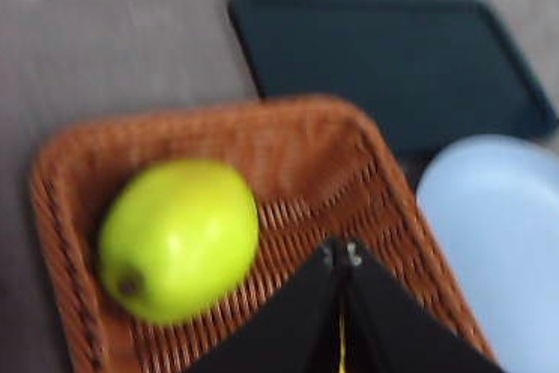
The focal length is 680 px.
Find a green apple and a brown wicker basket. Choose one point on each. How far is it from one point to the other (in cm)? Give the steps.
Green apple: at (178, 233), depth ≈ 30.4 cm
Brown wicker basket: at (316, 160), depth ≈ 42.6 cm
Offset in the image plane ≈ 6.3 cm
Depth offset = 42.6 - 30.4 = 12.2 cm
Distance = √(offset in the image plane² + depth offset²) = √(6.3² + 12.2²) = 13.7 cm
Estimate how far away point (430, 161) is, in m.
0.509
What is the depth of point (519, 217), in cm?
51.5
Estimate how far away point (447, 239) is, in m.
0.473
